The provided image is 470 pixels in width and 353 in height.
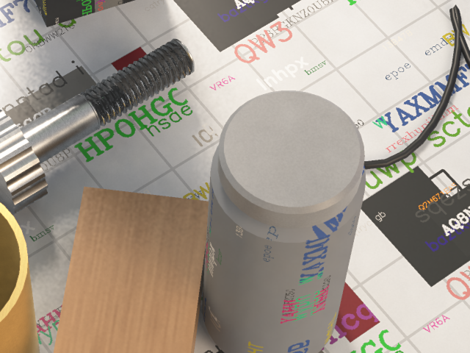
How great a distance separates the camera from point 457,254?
0.795 metres

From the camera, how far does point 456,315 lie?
0.777 metres

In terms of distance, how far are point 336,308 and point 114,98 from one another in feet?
0.499

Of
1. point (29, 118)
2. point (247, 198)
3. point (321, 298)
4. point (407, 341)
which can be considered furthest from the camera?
point (29, 118)

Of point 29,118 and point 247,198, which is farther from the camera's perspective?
point 29,118

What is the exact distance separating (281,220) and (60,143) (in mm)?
177

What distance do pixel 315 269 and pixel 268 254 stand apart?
25mm

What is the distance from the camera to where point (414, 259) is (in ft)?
2.599

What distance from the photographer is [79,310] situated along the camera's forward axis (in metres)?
0.726

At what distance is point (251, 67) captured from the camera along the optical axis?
0.847 metres

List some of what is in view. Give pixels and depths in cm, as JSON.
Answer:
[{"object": "jar", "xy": [281, 223], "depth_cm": 64.5}]

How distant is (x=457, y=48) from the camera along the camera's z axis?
2.801 feet

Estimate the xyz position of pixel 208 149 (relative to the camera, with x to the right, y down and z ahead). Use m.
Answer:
(-0.013, -0.013, 0.819)

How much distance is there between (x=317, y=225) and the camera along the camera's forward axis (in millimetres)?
652

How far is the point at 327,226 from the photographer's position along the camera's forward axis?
25.73 inches

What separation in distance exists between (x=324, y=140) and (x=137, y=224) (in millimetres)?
130

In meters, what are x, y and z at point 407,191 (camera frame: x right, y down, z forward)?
(0.084, 0.007, 0.812)

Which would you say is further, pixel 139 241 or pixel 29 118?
pixel 29 118
